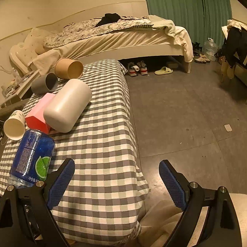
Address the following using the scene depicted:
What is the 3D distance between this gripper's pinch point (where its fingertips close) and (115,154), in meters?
0.05

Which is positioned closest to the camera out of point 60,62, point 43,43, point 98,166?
point 98,166

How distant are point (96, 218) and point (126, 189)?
6.0cm

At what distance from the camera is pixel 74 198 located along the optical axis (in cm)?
13.8

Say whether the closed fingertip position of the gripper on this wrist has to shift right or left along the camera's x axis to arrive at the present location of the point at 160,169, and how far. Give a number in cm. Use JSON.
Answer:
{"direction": "right", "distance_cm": 4.3}

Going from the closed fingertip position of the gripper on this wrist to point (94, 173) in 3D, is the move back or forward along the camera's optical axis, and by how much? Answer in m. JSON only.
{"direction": "forward", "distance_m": 0.035}

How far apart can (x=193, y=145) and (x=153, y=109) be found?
425 millimetres

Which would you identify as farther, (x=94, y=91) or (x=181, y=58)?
(x=181, y=58)

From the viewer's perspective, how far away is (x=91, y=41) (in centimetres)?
95.0

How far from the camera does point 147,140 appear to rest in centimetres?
76.5

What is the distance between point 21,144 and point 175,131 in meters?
0.83

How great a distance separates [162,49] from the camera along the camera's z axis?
1039 mm

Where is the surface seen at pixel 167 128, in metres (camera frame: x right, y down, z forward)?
(0.319, 0.031, 0.797)

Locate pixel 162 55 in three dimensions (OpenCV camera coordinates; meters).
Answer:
(0.434, -0.752, 1.088)

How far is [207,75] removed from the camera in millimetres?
1216

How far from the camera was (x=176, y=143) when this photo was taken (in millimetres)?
711

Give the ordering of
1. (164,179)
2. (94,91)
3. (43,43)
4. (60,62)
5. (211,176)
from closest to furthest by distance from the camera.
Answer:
(164,179) < (94,91) < (60,62) < (211,176) < (43,43)

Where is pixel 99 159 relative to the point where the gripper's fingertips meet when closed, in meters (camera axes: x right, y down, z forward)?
(-0.031, 0.016, 0.050)

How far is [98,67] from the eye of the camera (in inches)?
16.34

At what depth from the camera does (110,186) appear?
0.15m

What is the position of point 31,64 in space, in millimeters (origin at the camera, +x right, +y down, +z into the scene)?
(-1118, -756, 981)

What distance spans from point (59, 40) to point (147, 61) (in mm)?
1206

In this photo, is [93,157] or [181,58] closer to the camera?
[93,157]

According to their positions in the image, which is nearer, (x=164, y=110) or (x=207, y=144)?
(x=207, y=144)

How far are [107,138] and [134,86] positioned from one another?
3.541 feet

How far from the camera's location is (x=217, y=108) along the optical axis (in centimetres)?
83.5

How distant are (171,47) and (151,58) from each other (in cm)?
43.9
